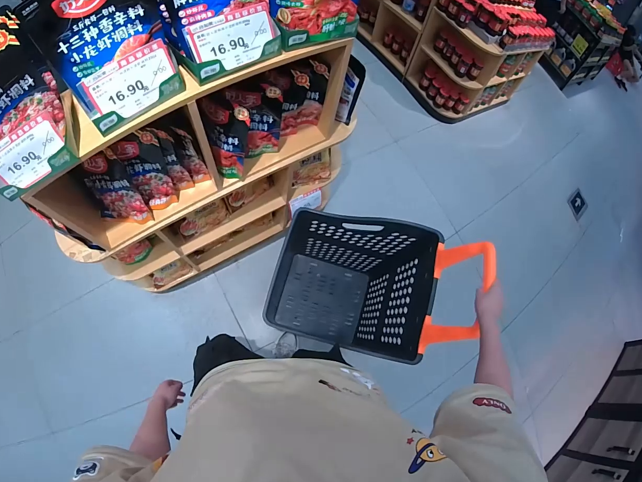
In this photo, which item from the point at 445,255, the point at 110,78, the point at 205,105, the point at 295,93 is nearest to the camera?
the point at 110,78

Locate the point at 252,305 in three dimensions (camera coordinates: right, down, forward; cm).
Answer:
(-30.3, 29.3, 140.8)

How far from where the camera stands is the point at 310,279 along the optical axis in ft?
4.662

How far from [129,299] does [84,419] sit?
2.548 ft

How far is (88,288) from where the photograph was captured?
1306 mm

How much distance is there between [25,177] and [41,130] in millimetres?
99

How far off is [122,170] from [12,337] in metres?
1.600

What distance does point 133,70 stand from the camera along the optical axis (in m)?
0.382

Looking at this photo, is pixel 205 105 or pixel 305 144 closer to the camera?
pixel 205 105

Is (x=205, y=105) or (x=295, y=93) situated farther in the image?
(x=295, y=93)

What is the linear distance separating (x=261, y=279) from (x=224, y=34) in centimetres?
115.6

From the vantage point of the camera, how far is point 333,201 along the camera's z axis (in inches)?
65.69

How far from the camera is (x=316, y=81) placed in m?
0.733

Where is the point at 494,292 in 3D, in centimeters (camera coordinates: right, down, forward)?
(38.4, 10.4, 61.8)

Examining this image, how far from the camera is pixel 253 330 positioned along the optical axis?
1392 mm

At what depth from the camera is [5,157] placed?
1.008 ft

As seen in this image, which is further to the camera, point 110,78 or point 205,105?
point 205,105

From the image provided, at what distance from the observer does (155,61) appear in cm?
39.5

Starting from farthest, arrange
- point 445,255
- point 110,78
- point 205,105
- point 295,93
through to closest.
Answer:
point 445,255 > point 295,93 > point 205,105 > point 110,78

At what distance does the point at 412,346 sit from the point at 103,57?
0.951m

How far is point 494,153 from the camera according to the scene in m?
1.984

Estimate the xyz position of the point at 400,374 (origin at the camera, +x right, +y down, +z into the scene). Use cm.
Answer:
(42.5, 65.0, 147.6)

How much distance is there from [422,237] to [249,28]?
2.549 ft
